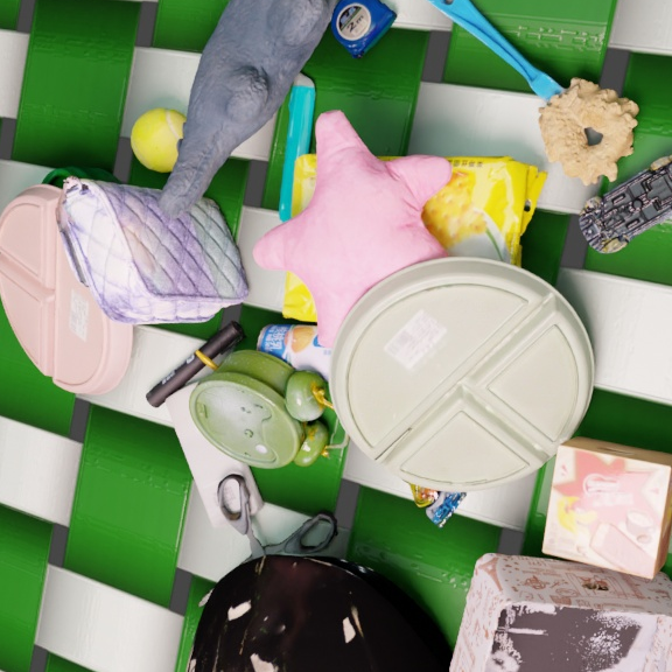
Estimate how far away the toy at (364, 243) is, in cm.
92.4
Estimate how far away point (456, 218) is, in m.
0.946
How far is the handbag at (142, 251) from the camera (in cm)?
102.3
